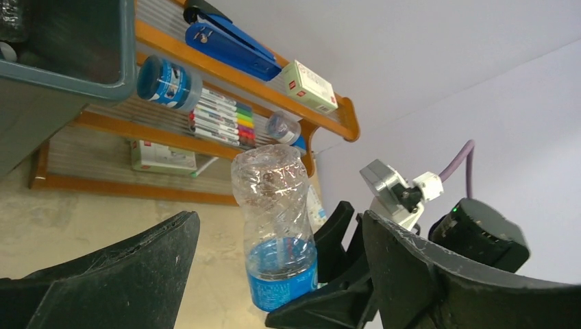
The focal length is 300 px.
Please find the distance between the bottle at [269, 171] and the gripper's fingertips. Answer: 7.3 cm
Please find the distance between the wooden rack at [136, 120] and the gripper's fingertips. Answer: 36.8 cm
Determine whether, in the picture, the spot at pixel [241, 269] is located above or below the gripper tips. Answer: below
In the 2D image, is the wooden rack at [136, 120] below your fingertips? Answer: no
